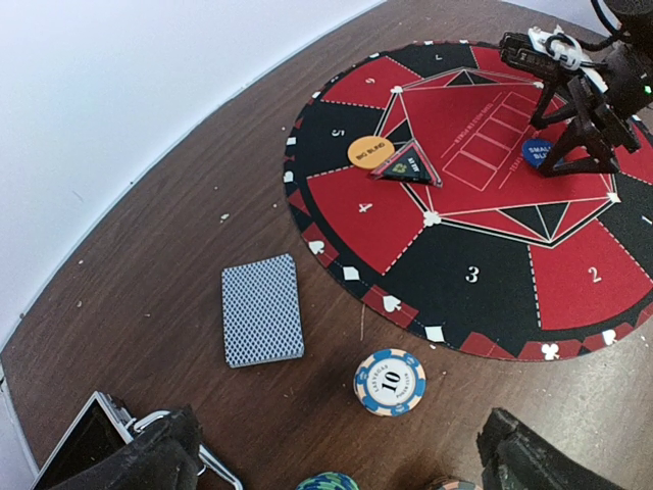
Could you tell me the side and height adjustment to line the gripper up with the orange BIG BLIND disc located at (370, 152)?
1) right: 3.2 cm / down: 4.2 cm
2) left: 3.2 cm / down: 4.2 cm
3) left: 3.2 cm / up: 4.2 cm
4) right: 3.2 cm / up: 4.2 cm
4
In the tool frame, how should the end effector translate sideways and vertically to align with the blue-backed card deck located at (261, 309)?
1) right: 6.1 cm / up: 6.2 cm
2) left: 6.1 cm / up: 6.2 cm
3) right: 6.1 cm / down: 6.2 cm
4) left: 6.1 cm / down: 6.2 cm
4
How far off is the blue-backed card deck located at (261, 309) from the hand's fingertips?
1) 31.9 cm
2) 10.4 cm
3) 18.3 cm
3
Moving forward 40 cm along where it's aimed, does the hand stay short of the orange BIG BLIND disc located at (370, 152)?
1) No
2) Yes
1
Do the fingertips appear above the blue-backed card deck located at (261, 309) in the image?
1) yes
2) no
2
